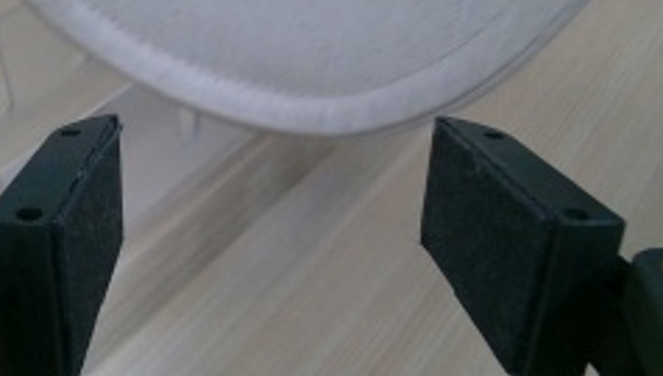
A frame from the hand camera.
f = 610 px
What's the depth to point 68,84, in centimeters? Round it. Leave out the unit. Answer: 24
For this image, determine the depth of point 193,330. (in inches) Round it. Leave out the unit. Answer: 8
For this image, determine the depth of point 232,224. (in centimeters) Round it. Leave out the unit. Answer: 24
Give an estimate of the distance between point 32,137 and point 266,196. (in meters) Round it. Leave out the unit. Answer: 0.10
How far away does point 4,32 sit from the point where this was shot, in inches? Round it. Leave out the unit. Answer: 8
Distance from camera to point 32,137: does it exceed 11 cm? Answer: yes
